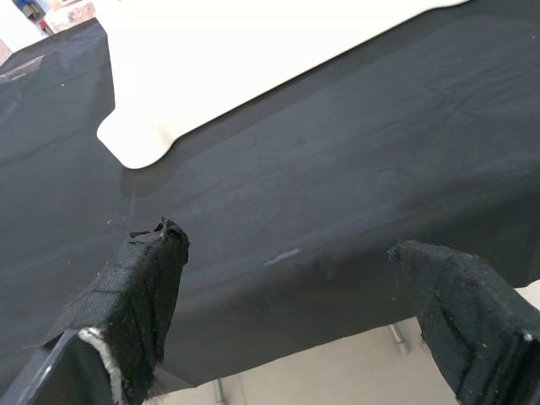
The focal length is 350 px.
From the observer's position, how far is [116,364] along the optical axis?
0.064 metres

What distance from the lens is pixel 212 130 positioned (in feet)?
0.967

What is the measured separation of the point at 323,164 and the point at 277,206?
0.145ft

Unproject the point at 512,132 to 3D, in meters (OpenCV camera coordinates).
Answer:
(0.146, -0.042, 0.205)

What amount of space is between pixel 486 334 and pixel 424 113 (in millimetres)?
201

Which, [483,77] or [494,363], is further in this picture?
[483,77]

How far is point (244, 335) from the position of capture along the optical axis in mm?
216

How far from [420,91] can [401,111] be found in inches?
0.93

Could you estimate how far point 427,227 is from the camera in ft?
0.647

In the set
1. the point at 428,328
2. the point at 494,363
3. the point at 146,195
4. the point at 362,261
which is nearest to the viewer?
the point at 494,363

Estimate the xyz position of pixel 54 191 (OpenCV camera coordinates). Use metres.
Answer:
(-0.206, -0.011, 0.325)

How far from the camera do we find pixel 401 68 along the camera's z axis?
267 mm

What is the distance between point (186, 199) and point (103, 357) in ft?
0.668

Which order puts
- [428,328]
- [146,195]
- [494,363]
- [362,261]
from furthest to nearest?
[146,195]
[362,261]
[428,328]
[494,363]

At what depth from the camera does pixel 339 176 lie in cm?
22.9

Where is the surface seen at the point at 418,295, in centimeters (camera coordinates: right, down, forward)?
(4.0, 2.5, 9.2)

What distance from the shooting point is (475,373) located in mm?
69

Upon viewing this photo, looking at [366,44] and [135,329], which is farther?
[366,44]

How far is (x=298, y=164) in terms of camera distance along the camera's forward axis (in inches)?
9.67

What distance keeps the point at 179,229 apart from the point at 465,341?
0.075 meters

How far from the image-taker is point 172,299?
8.7 cm

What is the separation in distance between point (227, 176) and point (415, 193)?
133mm

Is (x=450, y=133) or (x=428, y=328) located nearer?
(x=428, y=328)
